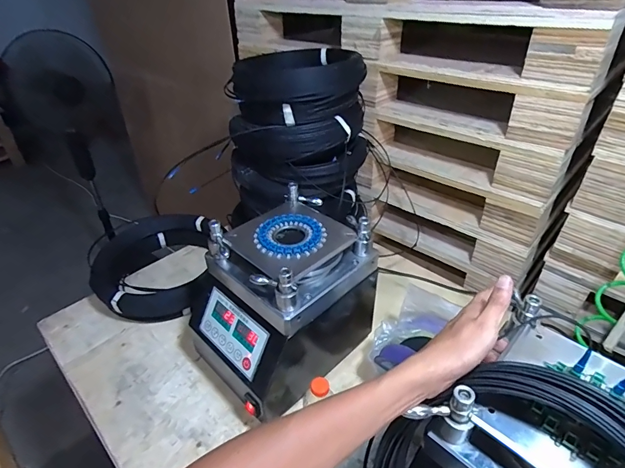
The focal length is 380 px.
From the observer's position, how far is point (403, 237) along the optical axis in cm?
116.0

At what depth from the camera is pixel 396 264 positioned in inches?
39.83

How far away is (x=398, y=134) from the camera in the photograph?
1.099m

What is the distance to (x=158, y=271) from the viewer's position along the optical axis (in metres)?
1.005

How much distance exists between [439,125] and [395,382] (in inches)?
27.32

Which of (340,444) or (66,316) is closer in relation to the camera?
(340,444)

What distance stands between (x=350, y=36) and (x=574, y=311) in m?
0.854

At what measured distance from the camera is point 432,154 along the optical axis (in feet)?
3.421

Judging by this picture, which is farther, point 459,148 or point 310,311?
point 459,148

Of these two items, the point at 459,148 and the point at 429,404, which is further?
the point at 459,148

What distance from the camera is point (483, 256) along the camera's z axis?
0.989 metres

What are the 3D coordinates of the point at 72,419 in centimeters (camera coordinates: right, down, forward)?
(-89.2, 69.2, 141.8)

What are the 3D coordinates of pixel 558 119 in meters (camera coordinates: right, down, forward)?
(0.473, -0.220, 0.733)

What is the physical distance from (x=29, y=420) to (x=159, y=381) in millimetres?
1107

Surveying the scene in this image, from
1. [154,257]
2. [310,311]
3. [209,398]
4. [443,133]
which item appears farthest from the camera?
[154,257]

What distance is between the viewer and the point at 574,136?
731 millimetres

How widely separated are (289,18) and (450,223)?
1099 mm

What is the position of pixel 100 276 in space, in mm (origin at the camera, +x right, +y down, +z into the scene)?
(-482, 96, 866)

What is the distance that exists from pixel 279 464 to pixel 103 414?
50.5 centimetres

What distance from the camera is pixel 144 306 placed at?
0.826m

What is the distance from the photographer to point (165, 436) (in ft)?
2.139

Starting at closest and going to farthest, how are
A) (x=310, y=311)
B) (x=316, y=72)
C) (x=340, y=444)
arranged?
(x=340, y=444) → (x=310, y=311) → (x=316, y=72)

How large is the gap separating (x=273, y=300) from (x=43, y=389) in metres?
1.494
